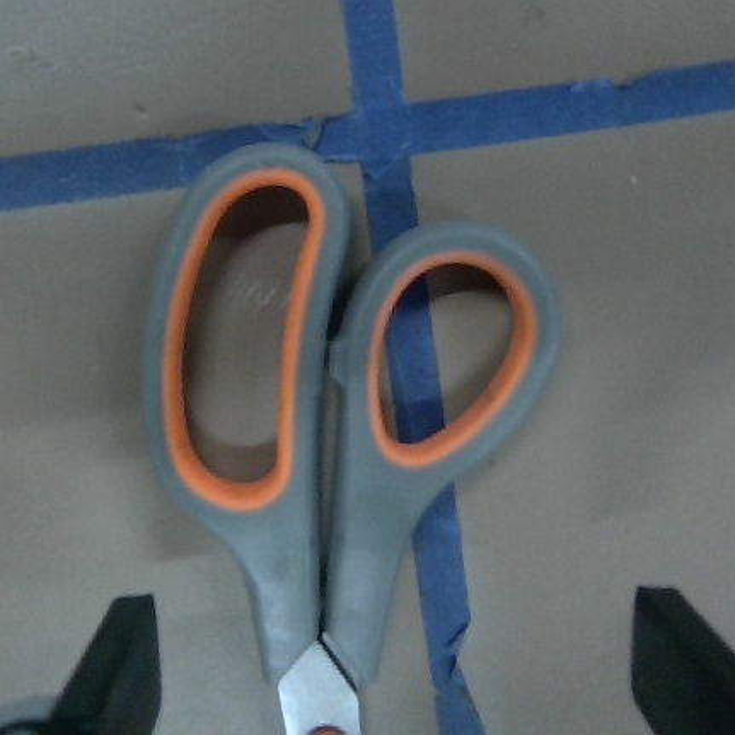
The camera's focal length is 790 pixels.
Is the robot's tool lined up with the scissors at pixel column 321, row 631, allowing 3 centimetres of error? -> yes
